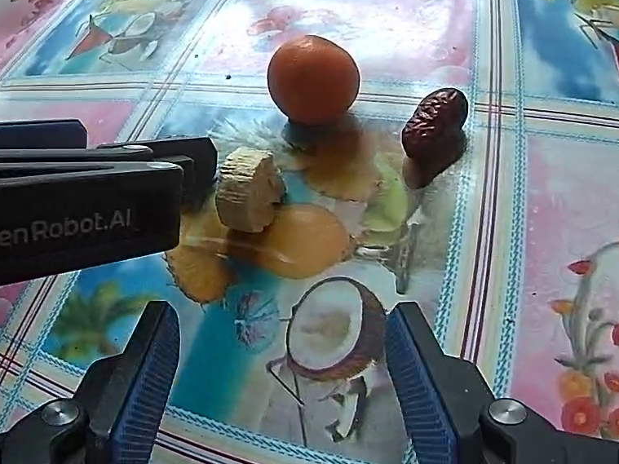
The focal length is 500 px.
**how wide the brown round fruit at (313,78) is?**
around 3.5 cm

**I'm wondering how far the brown round fruit at (313,78) is from the wrinkled red date at (440,115).**
around 4.8 cm

**What's the camera's distance to the wrinkled red date?**
around 16.9 cm

**Find the depth of the brown round fruit at (313,78).**
around 18.0 cm

